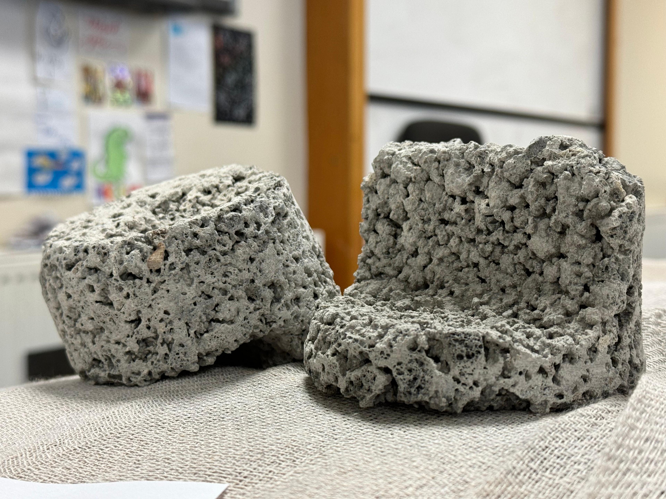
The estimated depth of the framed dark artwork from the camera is 3.53 meters.
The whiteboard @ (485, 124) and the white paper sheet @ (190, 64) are 1.37 meters apart.
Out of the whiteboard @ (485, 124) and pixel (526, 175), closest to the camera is pixel (526, 175).
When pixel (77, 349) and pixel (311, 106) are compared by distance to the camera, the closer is pixel (77, 349).
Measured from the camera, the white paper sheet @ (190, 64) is 3.40 meters away.
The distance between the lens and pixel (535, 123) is 4.48 meters.
